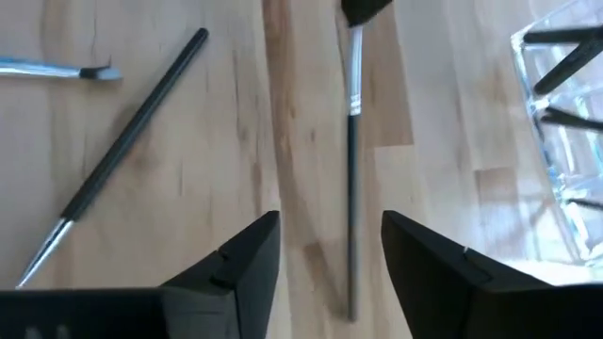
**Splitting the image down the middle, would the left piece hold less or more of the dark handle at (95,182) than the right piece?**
more

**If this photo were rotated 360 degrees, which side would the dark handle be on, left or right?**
left

